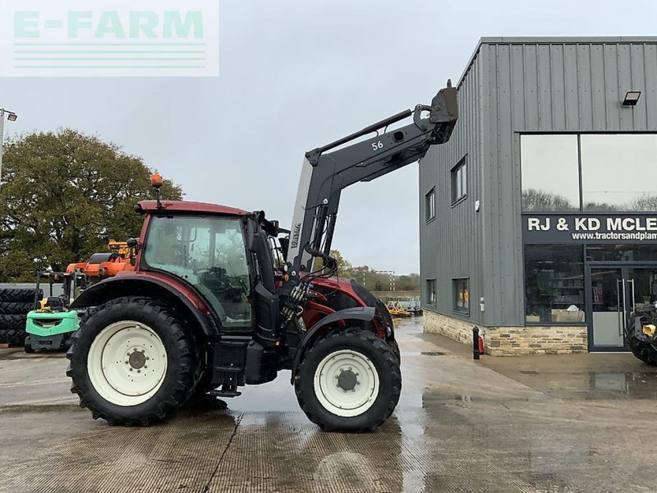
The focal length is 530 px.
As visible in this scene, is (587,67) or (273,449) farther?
(587,67)

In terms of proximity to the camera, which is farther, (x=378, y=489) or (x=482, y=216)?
(x=482, y=216)

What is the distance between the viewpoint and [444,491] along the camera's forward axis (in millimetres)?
4074

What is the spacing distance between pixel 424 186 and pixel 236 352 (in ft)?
57.6

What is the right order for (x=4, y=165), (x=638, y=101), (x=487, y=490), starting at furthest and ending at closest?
1. (x=4, y=165)
2. (x=638, y=101)
3. (x=487, y=490)

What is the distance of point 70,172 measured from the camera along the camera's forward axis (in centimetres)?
2750

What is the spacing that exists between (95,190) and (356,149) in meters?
25.3

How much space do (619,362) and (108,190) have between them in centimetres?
2565

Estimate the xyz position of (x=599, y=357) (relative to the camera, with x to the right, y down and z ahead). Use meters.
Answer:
(6.09, 2.49, 11.87)

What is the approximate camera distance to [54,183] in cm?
2675

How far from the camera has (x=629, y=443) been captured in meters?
5.32

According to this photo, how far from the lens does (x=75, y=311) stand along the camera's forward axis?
14.9 meters

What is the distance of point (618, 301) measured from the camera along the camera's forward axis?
495 inches

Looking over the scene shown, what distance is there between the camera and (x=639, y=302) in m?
12.5

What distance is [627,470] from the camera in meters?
4.54

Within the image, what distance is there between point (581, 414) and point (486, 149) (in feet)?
24.9

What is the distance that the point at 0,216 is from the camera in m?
26.2

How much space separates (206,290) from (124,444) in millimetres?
1787

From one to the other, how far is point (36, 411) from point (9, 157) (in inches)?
981

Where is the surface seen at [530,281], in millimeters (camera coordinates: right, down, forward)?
(4820, 839, 12586)

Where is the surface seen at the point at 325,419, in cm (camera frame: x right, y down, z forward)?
(-4, 183, 558)

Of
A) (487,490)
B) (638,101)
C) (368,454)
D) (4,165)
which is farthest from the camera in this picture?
(4,165)
